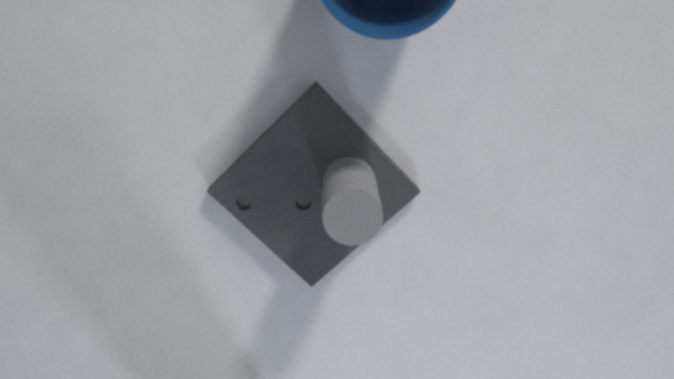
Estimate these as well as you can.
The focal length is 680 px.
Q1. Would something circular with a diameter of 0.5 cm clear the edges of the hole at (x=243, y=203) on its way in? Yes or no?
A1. yes

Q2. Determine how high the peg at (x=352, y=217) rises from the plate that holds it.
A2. 6.1 cm

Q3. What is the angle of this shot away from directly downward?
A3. 19°

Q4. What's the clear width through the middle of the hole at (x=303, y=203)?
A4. 1.0 cm

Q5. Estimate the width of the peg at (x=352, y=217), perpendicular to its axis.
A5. 3.3 cm

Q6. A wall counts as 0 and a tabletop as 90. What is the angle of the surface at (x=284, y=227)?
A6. 90°

